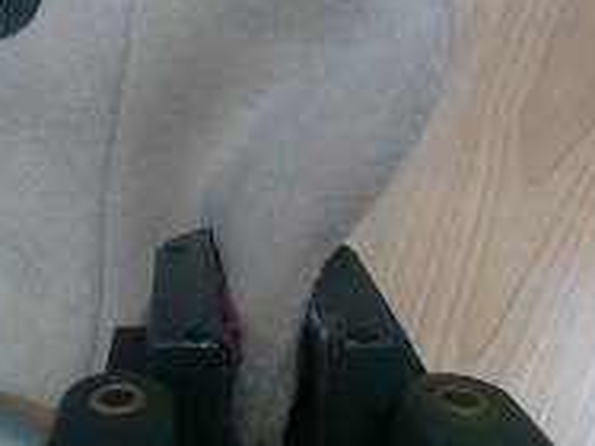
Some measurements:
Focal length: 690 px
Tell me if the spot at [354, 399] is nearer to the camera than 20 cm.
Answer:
yes
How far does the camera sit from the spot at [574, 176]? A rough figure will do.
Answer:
The camera is 22 cm from the spot at [574, 176].
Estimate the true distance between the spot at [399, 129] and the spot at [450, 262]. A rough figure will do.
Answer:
About 12 cm apart.
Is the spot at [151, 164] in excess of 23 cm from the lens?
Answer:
no
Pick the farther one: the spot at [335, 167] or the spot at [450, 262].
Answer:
Probably the spot at [450, 262].
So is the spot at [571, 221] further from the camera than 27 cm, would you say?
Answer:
no
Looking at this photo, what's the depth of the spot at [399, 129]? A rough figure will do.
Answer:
Its depth is about 10 cm.
